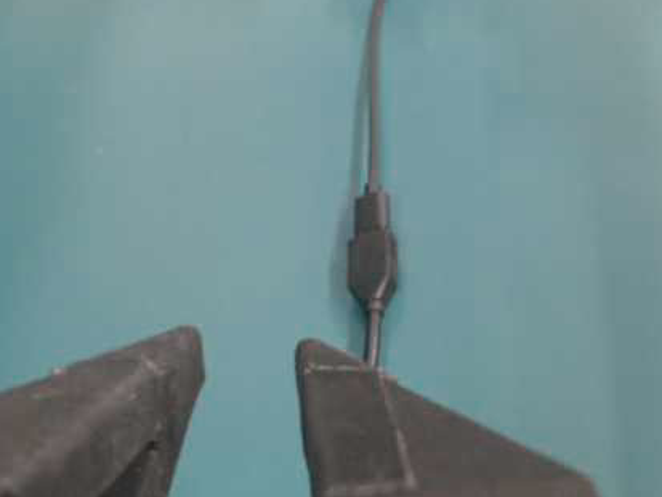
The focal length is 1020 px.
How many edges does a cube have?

A cube has twelve edges.

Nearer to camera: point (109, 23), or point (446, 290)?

point (446, 290)

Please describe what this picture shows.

The picture shows two dark gripper jaws in front of a dark cable with a connector, lying on a blue-green surface.

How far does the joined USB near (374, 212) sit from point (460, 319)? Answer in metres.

0.053 meters

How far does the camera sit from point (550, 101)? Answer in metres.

0.415 meters

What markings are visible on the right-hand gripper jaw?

Thin, pale lines along its edges

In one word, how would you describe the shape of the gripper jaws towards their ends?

Tapered

